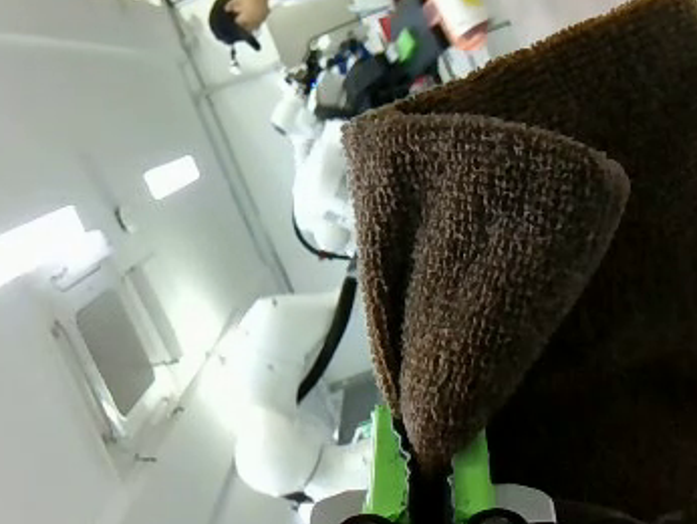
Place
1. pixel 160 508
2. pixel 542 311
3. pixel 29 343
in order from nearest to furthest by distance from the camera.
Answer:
pixel 542 311
pixel 29 343
pixel 160 508

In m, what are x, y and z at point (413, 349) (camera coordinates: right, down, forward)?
(0.011, 0.015, 0.125)

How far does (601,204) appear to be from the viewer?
0.112m

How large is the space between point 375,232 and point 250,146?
627.6 cm

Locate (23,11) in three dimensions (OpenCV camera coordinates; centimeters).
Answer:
(-172.0, -133.9, 349.4)

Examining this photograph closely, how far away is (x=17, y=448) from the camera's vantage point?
229.5 centimetres

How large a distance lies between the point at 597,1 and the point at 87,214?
3199mm

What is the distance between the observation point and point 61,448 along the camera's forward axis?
2.540 m

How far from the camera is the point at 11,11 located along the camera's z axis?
3.351m

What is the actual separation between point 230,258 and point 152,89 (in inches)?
53.81

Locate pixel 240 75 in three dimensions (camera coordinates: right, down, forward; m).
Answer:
(-0.930, -1.633, 6.242)

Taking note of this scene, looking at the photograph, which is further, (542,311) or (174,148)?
(174,148)

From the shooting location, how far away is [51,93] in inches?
138.43

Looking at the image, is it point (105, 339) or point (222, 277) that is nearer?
point (105, 339)

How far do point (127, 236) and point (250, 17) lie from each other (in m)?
1.786

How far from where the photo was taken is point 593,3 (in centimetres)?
63.6

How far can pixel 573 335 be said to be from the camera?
0.143 meters

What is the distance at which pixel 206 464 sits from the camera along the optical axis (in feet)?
12.096

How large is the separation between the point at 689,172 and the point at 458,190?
52mm

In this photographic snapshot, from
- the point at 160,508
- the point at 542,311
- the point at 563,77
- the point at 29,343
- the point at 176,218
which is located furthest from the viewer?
the point at 176,218

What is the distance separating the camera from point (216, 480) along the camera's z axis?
146.10 inches

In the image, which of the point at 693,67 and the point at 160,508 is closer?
the point at 693,67

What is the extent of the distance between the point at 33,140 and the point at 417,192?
343.5 cm
